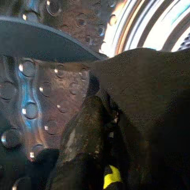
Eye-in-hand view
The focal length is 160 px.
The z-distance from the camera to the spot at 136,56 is 7.2 centimeters.
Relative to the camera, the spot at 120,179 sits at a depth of 7.1 centimeters.
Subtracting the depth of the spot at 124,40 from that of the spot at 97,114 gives -31.3 centimeters.
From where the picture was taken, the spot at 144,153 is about 6.7 centimeters away.
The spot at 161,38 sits 38.9 centimeters from the camera.
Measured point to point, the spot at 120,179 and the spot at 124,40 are 35.7 centimeters apart.
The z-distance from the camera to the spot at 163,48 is 40.3 centimeters.
